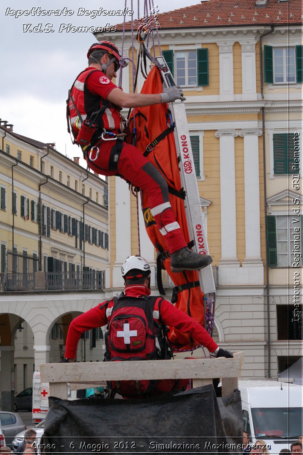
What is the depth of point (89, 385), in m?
6.609
